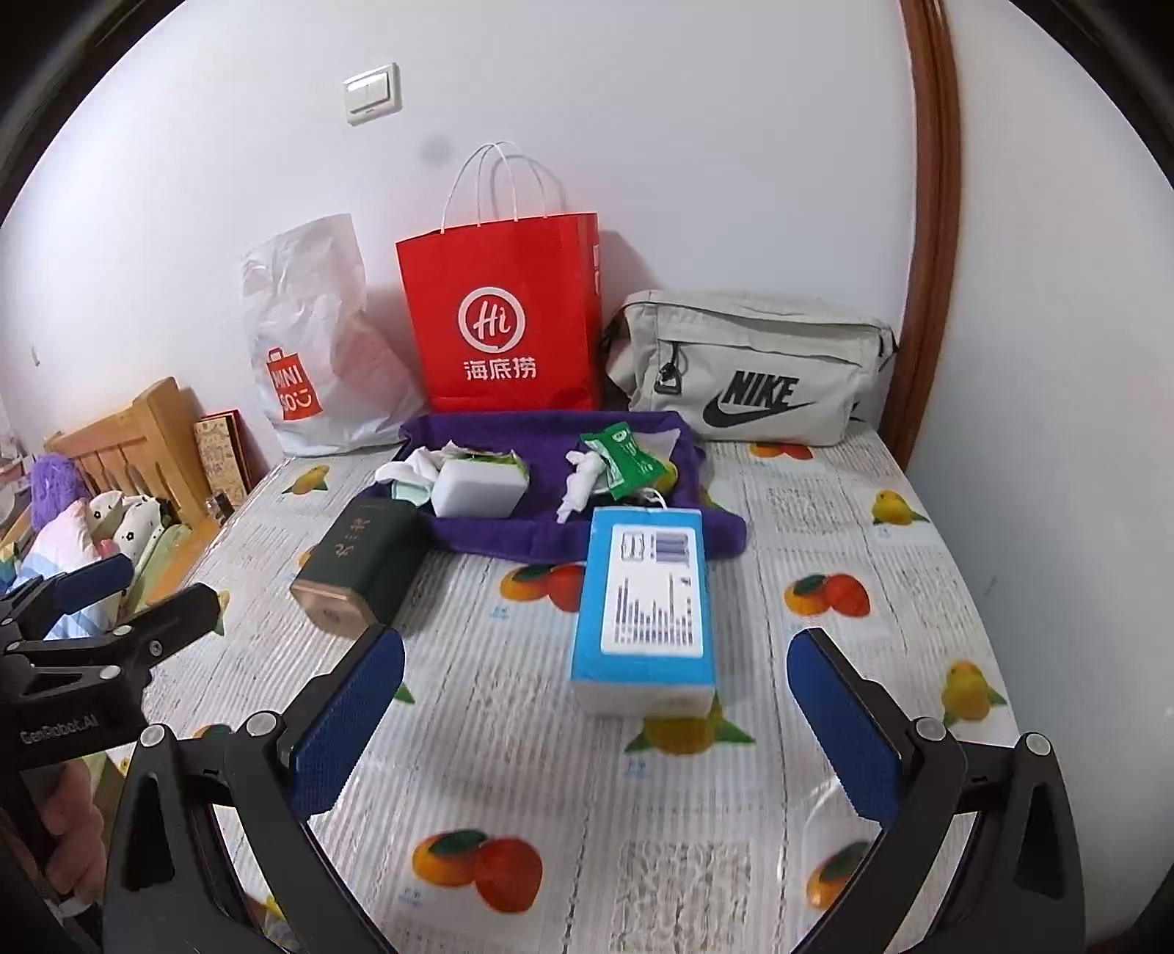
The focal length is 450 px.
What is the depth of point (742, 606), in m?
0.353
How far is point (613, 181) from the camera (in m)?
0.489
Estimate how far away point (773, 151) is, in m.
0.435
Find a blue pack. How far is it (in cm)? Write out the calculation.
Position in the image: (646, 600)
Edge pixels: (578, 612), (711, 612)
Size in pixels = 711 − 578 = 133 px
Actual size ≈ 8.7 cm
Depth = focal length × actual size ÷ size in pixels = 450 × 8.7 ÷ 133 = 29.4 cm
